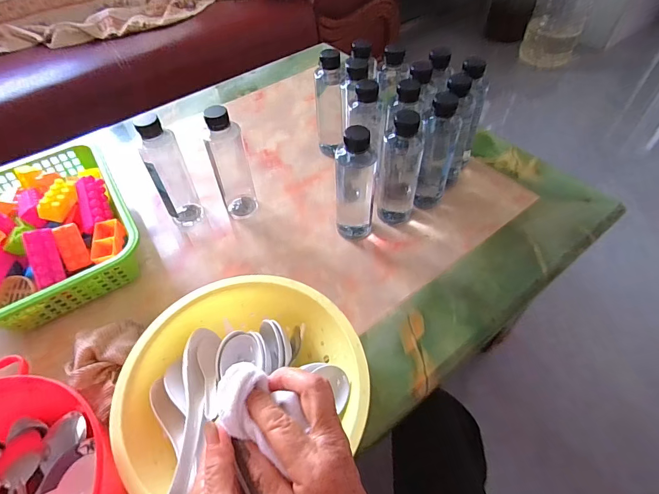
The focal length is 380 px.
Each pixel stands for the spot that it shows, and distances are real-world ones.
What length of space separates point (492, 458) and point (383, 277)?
593mm

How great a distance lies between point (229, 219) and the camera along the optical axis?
612mm

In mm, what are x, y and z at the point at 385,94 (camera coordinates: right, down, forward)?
(90, -244, 609)

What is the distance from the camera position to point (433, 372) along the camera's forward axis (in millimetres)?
452

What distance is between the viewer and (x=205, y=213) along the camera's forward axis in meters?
0.619

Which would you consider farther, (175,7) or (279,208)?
(175,7)

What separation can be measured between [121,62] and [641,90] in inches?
101.40

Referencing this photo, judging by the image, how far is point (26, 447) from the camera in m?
0.388

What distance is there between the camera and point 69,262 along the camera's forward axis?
49.3cm

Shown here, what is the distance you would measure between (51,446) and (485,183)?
2.202ft

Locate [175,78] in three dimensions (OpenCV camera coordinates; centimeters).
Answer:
(-48.6, -53.3, 118.7)

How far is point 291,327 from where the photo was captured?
18.77 inches

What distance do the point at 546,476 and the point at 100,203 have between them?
0.983 m

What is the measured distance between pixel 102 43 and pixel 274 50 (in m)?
0.529

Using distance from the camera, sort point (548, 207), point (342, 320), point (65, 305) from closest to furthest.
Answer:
point (342, 320)
point (65, 305)
point (548, 207)

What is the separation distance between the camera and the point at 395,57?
1.929 ft

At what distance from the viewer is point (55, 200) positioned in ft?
1.683

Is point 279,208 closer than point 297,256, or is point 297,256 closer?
point 297,256

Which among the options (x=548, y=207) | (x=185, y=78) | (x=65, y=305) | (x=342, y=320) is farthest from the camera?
(x=185, y=78)

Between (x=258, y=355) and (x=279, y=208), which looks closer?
(x=258, y=355)

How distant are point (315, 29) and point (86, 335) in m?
1.277

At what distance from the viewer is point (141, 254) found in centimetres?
59.5

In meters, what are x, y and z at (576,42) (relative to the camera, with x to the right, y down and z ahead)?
(1.014, -0.840, 1.587)
